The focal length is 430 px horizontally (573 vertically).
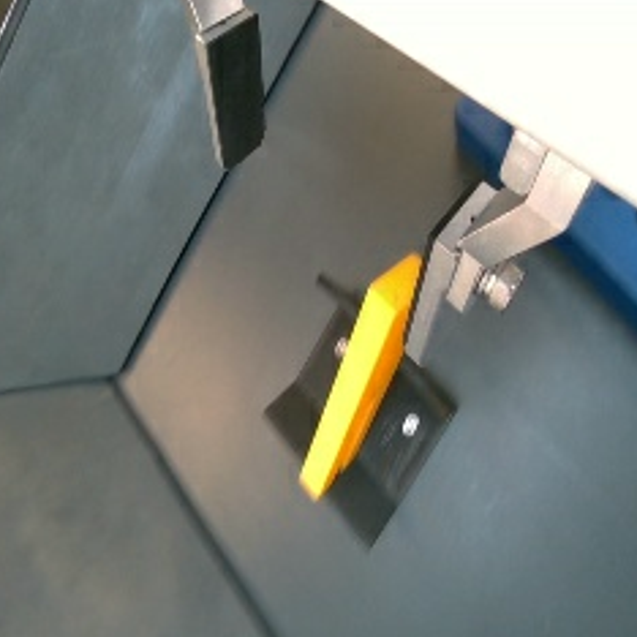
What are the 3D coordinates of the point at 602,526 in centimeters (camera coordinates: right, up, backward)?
(20.1, -11.1, -30.8)

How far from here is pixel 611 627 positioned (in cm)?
30.1

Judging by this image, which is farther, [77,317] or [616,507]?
[77,317]

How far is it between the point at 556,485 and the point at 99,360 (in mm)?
441

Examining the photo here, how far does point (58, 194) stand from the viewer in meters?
0.404

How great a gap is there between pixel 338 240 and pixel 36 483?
0.342m

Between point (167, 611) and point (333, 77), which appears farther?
point (333, 77)

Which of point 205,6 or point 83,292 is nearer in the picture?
point 205,6

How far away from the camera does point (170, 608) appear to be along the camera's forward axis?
0.372 meters

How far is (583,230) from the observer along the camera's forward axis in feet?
0.926

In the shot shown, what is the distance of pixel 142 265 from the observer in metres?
0.440

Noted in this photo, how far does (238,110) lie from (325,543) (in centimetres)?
30.5

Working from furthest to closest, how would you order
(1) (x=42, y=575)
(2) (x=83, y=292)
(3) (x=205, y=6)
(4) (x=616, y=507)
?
1. (2) (x=83, y=292)
2. (1) (x=42, y=575)
3. (4) (x=616, y=507)
4. (3) (x=205, y=6)

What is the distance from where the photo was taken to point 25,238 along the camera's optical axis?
0.408 meters

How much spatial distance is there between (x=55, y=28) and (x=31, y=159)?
9.3 centimetres

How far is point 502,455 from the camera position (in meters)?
0.333

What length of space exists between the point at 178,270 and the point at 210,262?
0.043 meters

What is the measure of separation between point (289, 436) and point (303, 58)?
0.279 metres

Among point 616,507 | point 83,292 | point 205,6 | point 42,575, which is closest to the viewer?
point 205,6

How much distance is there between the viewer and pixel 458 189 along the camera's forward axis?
0.360 metres

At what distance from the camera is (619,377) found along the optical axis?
1.022 feet

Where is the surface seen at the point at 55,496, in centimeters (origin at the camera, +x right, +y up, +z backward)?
(-25.4, -12.9, -40.0)

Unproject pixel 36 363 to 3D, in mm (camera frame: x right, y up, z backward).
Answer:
(-302, -36, -441)
